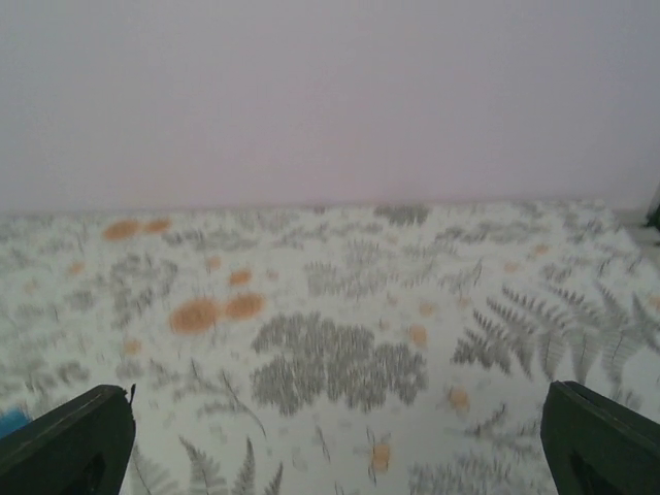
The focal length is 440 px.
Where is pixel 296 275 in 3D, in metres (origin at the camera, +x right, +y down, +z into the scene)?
(-0.029, 0.025, 0.390)

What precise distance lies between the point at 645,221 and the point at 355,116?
30.8cm

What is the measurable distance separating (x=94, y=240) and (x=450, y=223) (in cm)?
36.7

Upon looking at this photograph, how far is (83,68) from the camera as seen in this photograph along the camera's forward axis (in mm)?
410

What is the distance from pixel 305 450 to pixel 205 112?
0.319 m

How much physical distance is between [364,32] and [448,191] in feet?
0.582

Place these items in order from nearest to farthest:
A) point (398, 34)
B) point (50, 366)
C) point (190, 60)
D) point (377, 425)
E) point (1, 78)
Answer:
point (377, 425) → point (50, 366) → point (398, 34) → point (190, 60) → point (1, 78)

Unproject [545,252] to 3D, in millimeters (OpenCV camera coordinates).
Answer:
(188, 4, 385)

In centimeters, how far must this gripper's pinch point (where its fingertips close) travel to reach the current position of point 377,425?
19.1

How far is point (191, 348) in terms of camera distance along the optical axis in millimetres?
333

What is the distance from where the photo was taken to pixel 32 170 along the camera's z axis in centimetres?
48.7

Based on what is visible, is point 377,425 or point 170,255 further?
point 170,255

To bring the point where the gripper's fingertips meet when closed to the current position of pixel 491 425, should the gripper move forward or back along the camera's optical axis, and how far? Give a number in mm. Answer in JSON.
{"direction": "forward", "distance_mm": 167}

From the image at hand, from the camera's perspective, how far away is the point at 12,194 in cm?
50.9

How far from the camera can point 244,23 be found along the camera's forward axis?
0.374 m

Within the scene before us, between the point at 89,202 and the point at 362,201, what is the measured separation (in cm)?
31.2

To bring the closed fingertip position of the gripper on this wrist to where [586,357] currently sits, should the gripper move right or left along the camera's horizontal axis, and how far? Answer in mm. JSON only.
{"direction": "right", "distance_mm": 170}

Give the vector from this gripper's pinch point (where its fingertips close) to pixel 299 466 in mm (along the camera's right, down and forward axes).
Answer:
(-20, 91, 158)

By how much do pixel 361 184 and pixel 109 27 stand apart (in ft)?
0.883

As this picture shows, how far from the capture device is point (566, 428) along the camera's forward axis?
0.287ft

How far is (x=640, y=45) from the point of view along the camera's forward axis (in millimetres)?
360

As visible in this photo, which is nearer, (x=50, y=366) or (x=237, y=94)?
(x=50, y=366)

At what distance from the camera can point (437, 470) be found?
24.4cm

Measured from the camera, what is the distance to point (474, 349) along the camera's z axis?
0.309 m

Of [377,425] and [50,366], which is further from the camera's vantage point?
[50,366]

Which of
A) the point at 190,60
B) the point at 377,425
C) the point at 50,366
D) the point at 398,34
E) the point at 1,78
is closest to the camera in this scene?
the point at 377,425

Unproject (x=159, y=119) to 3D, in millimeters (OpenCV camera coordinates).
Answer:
(-168, -126, 435)
